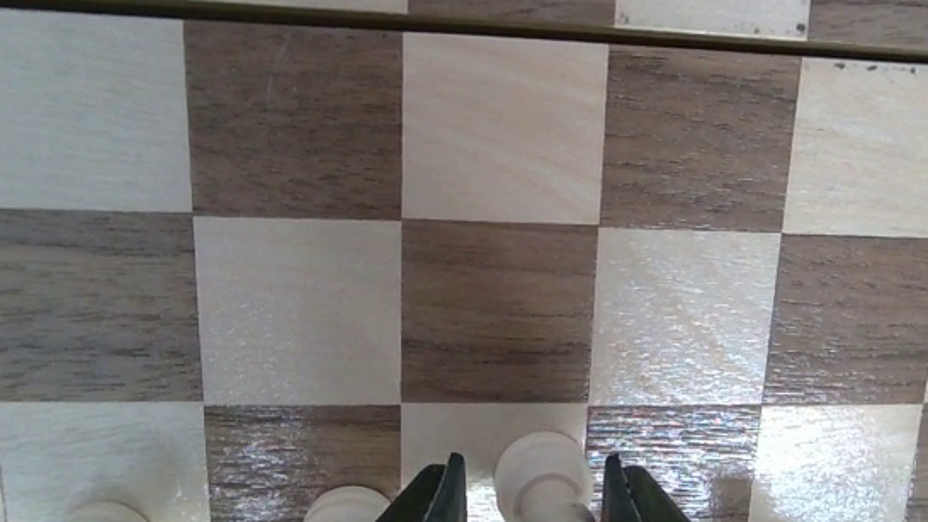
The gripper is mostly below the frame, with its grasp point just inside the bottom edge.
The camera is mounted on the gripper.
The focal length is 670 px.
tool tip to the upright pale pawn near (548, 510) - 0.7 centimeters
